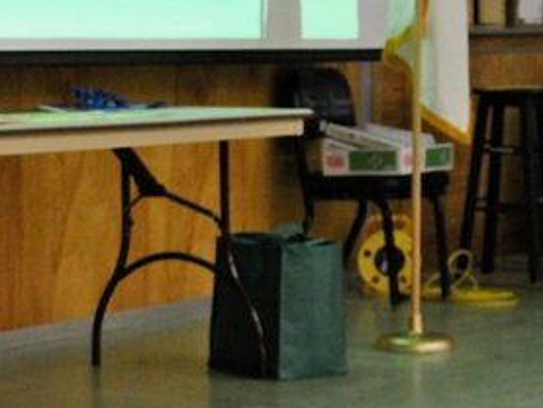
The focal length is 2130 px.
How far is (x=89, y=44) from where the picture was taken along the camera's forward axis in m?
6.35

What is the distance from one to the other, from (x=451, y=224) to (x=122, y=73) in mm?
2297

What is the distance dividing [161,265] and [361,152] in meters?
0.81

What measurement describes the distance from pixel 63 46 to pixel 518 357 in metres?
1.60

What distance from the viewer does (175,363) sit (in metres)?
6.09

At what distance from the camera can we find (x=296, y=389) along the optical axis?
5.64 m

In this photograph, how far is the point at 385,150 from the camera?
733cm

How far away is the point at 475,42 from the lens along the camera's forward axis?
8.73m

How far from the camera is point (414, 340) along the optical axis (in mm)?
6296

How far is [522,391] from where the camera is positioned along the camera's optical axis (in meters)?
5.58

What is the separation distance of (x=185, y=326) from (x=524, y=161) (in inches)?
76.6

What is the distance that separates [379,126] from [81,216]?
1482mm

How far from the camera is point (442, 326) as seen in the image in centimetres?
690

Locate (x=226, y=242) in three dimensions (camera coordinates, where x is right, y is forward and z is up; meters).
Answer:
(-0.12, 5.87, -0.11)

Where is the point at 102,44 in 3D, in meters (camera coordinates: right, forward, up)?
(-0.51, 6.40, 0.48)

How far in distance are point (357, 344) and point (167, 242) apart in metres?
0.93

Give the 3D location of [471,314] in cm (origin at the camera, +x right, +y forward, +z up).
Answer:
(67, 722, -37)

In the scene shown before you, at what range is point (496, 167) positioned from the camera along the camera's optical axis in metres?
8.56
